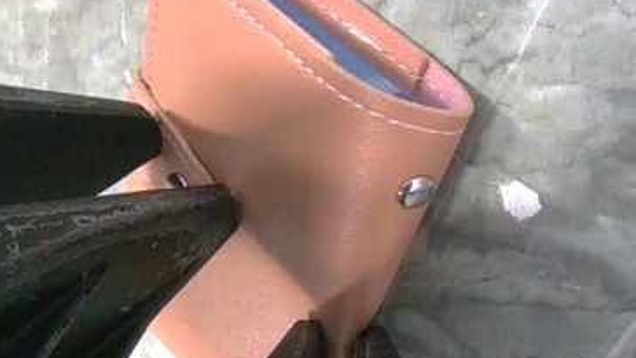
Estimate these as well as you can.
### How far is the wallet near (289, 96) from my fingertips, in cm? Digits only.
5.4

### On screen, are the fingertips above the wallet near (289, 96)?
no

